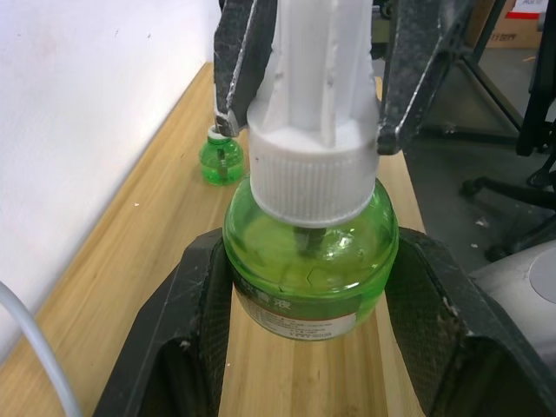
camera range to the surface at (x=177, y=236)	299 millimetres.
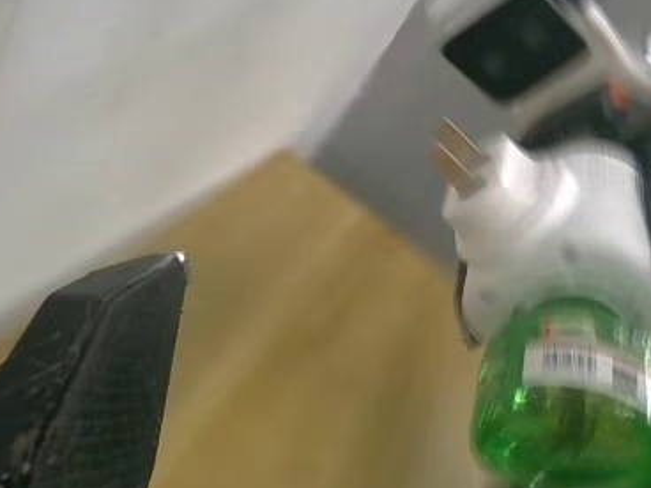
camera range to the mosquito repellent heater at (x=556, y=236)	173 millimetres.
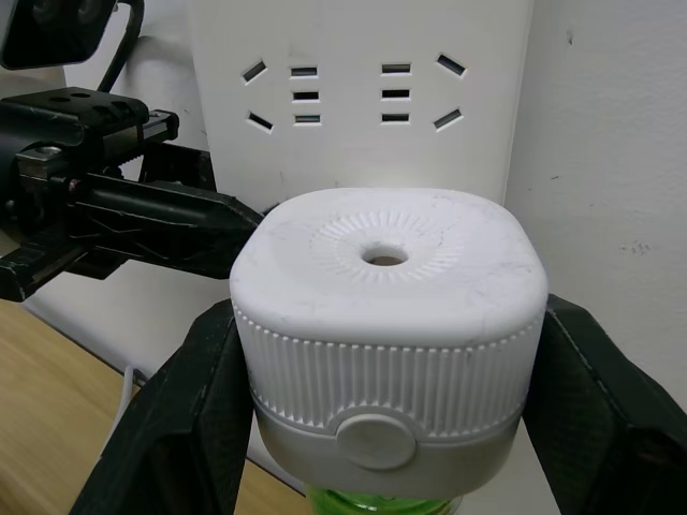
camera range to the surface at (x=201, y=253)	128 millimetres.
